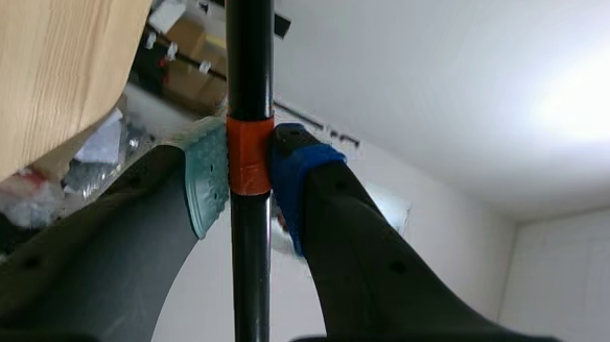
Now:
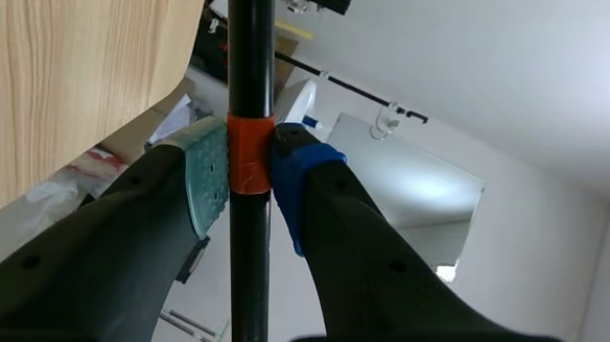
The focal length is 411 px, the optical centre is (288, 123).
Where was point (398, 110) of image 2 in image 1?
[332, 133]
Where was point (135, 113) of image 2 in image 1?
[64, 136]
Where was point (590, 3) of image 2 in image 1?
[502, 44]
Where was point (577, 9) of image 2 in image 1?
[491, 48]
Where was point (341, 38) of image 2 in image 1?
[279, 60]
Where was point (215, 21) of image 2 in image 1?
[153, 36]
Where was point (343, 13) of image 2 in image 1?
[282, 36]
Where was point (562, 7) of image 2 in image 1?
[479, 45]
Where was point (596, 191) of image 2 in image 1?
[507, 212]
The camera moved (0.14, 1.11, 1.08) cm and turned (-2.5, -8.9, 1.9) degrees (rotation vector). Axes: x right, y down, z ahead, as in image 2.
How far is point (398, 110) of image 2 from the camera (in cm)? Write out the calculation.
In image 1: (332, 133)
Lens distortion: small
Corrected for the turn = (332, 133) rotated by (2.5, 8.9, -1.9) degrees = (398, 112)
Disparity in y = 112 − 110 = 2 px, too small to triangulate
Depth by eye ≈ 161.7 cm
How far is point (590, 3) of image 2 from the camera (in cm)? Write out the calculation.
In image 1: (502, 44)
Lens distortion: small
Corrected for the turn = (502, 44) rotated by (2.5, 8.9, -1.9) degrees = (590, 7)
Disparity in y = 7 − 3 = 4 px, too small to triangulate
Depth by eye ≈ 130.7 cm
